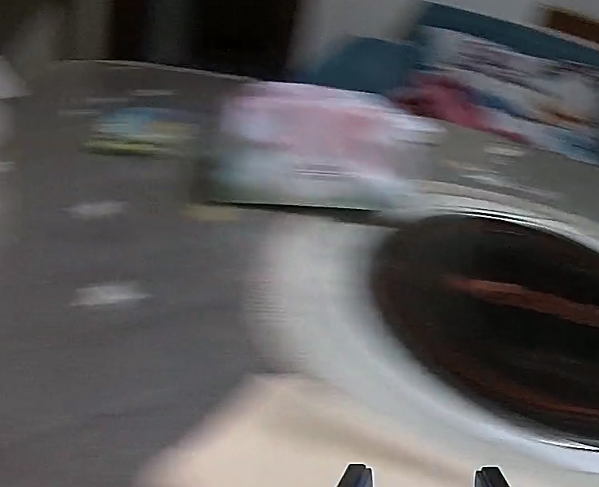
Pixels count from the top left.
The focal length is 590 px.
Compared with the point at (149,219), is the point at (120,40) closer to the camera?
Nope
i need the depth for the point at (185,448)
Give it in mm. A rough figure will do. Number only.
209
How far would I have to move to get from the point at (91,442) to the point at (476,437) in a straight line (mm)? A rough figure will do. Number only.
157
In this image, which is closer: the point at (139,345) or the point at (91,442)?
point at (91,442)
Please tell me the depth of the point at (476,437) as seen from the camera. Give it in mm. A rough figure will do. Number only.
230
How far back from the lens is the point at (2,380) (mm)? A rough figure will do. Number only.
227
Please compute the straight-line distance between the point at (185,448) and the point at (139,345). Give it in mm. A rough figure will do. Number only.
64
